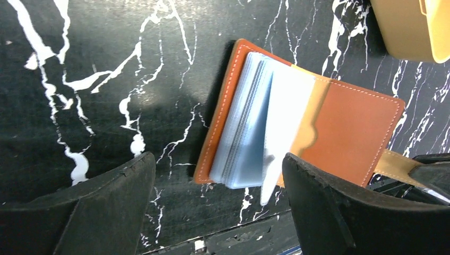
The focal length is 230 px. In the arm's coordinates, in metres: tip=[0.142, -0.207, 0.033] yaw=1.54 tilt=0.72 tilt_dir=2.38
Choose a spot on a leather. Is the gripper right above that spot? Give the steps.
Leather: at (351, 111)
Where the gripper would land: (205, 146)
Error right in the image ≈ 0.117 m
Error up in the image ≈ 0.018 m
Image right, in the arm's axes = (cos(yaw), sin(yaw)) = (cos(1.54), sin(1.54)) = (0.031, 1.000)
Image up, in the arm's axes = (-sin(yaw), cos(yaw)) = (-1.000, 0.031)
Move = error right × image right + error up × image up = 0.117 × (0.031, 1.000) + 0.018 × (-1.000, 0.031) = (-0.014, 0.118) m
Goal = tip + move = (0.142, -0.207) + (-0.014, 0.118) = (0.128, -0.089) m
Distance to move = √((-0.014)² + 0.118²) = 0.119 m
Lined up (within 0.02 m)? 0.119 ≥ 0.02, so no
